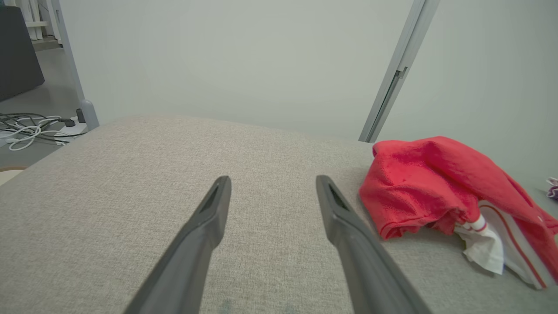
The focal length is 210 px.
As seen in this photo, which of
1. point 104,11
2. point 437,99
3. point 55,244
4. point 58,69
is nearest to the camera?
point 55,244

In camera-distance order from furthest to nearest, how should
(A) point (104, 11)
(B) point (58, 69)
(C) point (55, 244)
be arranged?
(B) point (58, 69)
(A) point (104, 11)
(C) point (55, 244)

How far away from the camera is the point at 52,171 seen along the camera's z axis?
25.5 centimetres

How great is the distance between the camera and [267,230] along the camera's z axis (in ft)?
0.710

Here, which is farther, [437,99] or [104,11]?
[437,99]

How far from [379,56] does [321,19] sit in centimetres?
20.0

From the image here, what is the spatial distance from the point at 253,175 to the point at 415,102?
0.674 metres

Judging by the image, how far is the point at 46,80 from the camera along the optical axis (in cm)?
150.7

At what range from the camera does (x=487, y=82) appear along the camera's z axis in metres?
0.644

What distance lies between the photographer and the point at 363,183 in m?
0.251

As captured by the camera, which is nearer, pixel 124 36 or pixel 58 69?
pixel 124 36

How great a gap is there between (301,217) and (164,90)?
2.245ft

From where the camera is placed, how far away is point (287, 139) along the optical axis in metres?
0.407

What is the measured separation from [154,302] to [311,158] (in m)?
0.311

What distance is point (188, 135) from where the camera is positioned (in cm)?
36.2

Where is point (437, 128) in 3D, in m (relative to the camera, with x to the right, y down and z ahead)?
(0.558, -0.136, 0.741)

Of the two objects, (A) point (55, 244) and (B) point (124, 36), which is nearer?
(A) point (55, 244)

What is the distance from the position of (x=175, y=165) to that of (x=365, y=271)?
0.915 feet

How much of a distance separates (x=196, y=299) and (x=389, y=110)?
0.798 m

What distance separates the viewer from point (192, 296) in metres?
0.060

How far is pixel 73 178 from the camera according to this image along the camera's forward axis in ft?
0.804

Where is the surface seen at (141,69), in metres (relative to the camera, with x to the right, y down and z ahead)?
(-0.433, -0.309, 0.658)

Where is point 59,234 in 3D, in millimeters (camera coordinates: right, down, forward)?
(-198, 61, 184)
